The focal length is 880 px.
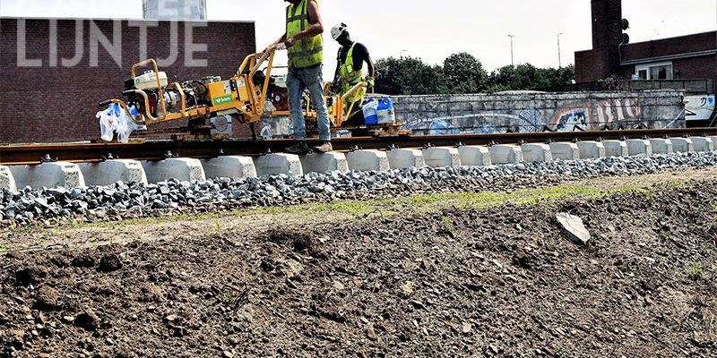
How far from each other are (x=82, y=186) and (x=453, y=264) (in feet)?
14.8

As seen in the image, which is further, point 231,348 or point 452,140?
point 452,140

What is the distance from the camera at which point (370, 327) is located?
5820 millimetres

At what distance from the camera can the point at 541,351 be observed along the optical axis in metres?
6.27

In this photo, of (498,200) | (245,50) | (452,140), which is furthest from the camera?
(245,50)

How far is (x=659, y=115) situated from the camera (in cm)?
4012

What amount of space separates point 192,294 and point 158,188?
401 cm

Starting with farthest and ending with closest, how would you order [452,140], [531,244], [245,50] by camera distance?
[245,50], [452,140], [531,244]

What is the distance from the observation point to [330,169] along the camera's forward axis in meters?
12.1

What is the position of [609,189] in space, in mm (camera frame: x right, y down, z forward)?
(3080, 127, 10797)

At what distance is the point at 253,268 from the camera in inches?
239

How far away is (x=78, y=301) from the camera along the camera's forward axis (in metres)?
5.14

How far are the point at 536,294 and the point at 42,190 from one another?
4.94m

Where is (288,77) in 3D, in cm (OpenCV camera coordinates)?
(-99, -142, 1230)

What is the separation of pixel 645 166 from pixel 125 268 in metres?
11.4

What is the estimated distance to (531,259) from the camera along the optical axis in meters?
7.51

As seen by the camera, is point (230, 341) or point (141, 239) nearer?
point (230, 341)

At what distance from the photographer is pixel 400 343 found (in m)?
5.79

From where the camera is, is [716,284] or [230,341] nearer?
[230,341]

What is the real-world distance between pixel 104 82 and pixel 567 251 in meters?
29.0

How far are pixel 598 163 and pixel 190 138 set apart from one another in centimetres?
669

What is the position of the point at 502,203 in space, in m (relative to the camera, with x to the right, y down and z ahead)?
(1.48, 0.25, 9.04)

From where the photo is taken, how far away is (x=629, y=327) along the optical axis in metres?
7.05
